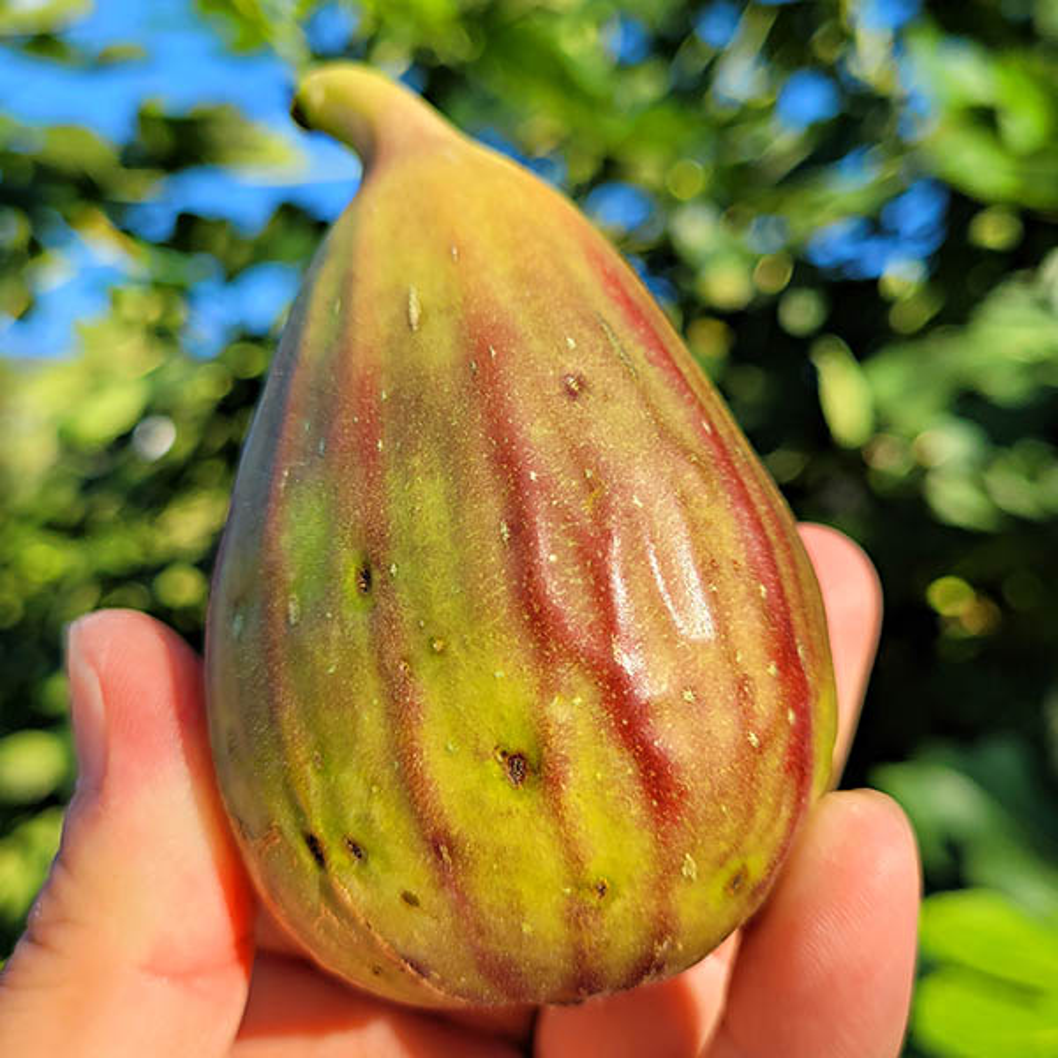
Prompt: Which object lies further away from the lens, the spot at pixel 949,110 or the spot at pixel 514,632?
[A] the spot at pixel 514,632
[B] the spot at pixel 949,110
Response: B

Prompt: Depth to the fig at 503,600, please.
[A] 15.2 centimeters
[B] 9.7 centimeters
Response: A

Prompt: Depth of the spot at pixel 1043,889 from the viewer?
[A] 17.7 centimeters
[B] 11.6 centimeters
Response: A

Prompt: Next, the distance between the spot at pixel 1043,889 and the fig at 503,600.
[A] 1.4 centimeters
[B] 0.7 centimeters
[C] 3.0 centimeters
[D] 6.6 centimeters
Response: D

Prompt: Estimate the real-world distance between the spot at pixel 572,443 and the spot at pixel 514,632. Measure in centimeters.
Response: 1.8 centimeters.

